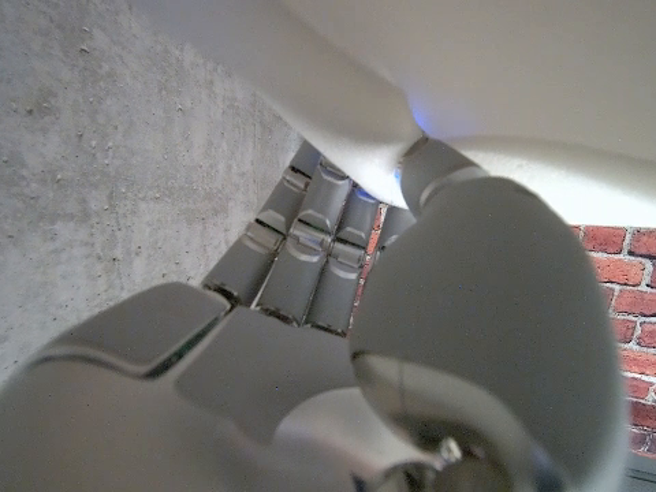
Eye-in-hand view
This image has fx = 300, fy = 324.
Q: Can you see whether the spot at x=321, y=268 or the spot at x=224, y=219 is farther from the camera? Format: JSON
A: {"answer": "spot at x=224, y=219"}
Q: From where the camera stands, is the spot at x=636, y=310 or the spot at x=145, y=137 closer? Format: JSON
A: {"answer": "spot at x=145, y=137"}
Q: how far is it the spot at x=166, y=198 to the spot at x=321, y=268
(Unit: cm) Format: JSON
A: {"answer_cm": 46}
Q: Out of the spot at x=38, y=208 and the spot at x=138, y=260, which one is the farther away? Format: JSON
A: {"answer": "spot at x=138, y=260"}
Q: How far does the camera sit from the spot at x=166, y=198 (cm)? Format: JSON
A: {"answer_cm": 50}
